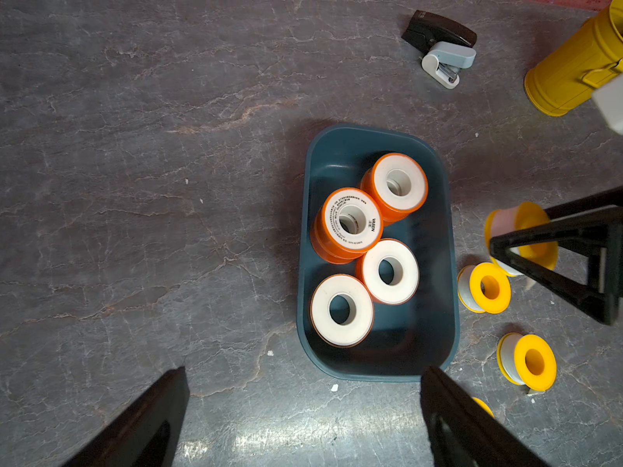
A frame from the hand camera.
Find the distance between pixel (317,225) and the camera. Report lengths in centimeters. No need to be exact.
29
Please estimate how far pixel (415,225) lies from pixel (546,443). Report lengths in centimeters. No need to be exact.
29
Please tell me the depth of pixel (546,443) as seen from the camera. Report lengths in centimeters. No need to be exact.
33
